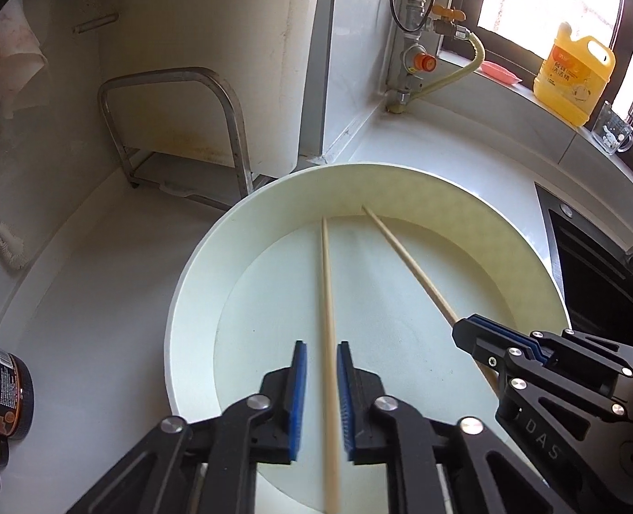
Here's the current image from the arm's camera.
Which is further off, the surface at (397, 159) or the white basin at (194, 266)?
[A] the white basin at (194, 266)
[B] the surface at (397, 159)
B
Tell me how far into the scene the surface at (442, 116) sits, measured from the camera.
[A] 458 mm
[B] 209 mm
A
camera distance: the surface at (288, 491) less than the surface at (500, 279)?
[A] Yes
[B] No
A
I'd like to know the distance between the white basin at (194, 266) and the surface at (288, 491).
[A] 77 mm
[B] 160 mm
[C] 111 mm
B
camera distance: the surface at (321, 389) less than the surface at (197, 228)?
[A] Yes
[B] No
A
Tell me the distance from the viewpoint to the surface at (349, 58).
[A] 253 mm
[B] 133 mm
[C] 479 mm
A
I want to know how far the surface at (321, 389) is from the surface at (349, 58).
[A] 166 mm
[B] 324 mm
B
